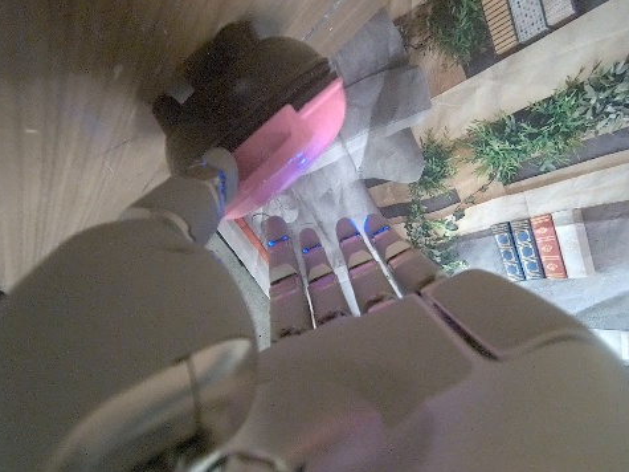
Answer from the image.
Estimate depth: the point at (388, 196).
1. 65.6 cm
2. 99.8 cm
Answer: 1
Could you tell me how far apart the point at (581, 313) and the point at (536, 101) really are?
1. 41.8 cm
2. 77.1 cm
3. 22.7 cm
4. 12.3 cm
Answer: 1
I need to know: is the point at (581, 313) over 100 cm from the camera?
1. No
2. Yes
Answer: 1
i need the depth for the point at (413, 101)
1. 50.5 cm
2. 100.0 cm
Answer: 1
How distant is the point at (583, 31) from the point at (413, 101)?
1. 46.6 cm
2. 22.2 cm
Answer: 2
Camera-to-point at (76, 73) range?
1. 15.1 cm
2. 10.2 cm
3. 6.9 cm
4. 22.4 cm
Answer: 2
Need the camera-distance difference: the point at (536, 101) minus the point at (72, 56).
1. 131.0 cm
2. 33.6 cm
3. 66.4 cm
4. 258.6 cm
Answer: 2
